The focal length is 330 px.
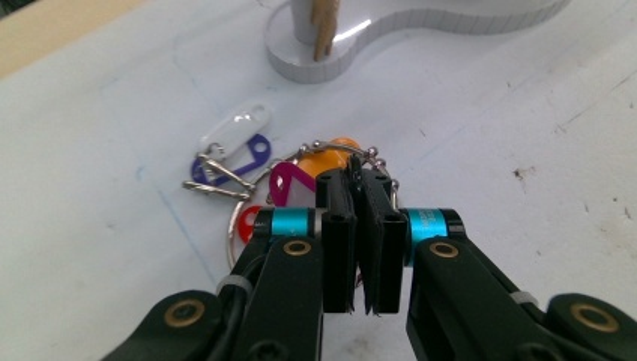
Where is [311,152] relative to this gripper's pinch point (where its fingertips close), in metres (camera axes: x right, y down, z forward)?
(-0.014, -0.023, 0.073)

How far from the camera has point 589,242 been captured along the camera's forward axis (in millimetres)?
171

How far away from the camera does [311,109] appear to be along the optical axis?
20.1 cm

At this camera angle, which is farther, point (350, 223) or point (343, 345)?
point (343, 345)

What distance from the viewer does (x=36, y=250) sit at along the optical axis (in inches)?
7.12

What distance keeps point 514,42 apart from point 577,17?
4.8 cm

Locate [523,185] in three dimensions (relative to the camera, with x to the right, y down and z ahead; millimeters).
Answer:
(115, 3, 182)

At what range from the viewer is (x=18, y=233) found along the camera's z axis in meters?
0.184

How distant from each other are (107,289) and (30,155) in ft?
0.329

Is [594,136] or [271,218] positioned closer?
[271,218]

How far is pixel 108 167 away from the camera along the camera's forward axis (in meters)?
0.194

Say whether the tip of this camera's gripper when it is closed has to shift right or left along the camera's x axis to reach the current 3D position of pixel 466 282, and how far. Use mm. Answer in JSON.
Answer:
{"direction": "right", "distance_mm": 18}

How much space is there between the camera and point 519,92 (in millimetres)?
199

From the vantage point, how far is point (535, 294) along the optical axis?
0.164m

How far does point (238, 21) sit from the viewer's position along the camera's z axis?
0.223 m

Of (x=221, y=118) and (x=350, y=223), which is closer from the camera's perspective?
(x=350, y=223)

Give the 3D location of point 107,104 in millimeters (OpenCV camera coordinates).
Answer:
(-135, -49, 207)

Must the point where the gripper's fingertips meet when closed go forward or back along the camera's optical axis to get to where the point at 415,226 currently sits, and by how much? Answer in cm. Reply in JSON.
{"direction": "back", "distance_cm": 3.1}

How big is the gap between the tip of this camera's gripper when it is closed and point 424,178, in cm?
8.8

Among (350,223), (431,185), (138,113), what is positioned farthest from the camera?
(138,113)

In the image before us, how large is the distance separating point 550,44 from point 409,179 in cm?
13.4

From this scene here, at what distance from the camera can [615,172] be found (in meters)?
0.182

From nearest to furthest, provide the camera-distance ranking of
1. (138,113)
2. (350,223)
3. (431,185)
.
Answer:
1. (350,223)
2. (431,185)
3. (138,113)

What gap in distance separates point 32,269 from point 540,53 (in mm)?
328

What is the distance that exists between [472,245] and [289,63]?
0.155 meters

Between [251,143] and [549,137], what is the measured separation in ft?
0.575

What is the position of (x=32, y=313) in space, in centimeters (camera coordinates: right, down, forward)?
(-15.1, 7.0, 17.1)
